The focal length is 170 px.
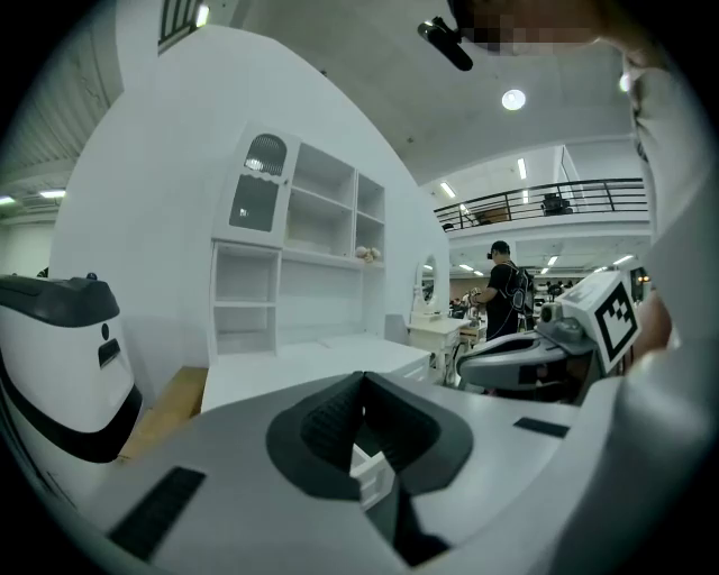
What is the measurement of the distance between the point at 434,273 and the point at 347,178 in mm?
1532

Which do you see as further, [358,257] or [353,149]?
[353,149]

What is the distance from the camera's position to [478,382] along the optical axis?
141mm

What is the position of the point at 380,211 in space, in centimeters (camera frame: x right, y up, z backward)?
(15.0, 53.4, -115.9)

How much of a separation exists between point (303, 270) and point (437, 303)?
172.2 cm

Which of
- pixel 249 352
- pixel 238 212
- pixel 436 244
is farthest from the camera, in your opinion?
pixel 436 244

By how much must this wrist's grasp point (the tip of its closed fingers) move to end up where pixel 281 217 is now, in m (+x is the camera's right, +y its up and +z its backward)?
(-0.361, 0.364, -0.590)

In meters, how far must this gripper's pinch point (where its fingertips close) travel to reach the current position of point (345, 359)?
0.740

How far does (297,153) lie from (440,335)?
164.0 cm

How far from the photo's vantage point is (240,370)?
56.0cm

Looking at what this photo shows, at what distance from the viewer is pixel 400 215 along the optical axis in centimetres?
160.6

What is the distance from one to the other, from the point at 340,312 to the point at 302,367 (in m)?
0.579

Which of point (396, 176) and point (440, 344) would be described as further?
point (396, 176)

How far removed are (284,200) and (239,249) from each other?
30.4 cm

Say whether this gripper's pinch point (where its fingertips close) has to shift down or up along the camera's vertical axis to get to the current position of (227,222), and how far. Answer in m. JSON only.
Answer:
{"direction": "up", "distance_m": 0.304}

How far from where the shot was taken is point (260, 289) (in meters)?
0.863

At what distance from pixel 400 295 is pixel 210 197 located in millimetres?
1581

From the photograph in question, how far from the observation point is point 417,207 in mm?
1844

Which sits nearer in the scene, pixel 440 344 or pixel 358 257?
pixel 358 257

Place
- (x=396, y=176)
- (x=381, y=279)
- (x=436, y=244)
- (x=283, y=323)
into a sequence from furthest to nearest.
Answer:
1. (x=436, y=244)
2. (x=396, y=176)
3. (x=381, y=279)
4. (x=283, y=323)

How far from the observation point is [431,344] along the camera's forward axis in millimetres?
1395

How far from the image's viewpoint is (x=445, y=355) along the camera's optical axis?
135.7 centimetres

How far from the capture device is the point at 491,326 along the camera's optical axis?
1300 mm

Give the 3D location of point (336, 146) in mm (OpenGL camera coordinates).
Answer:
(-184, 1120, -1133)

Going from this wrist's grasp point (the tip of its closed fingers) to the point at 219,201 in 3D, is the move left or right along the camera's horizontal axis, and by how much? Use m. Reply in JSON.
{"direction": "left", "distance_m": 0.571}

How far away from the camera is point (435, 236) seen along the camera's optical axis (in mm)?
2098

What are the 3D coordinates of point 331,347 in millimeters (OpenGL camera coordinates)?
(-161, -365, -956)
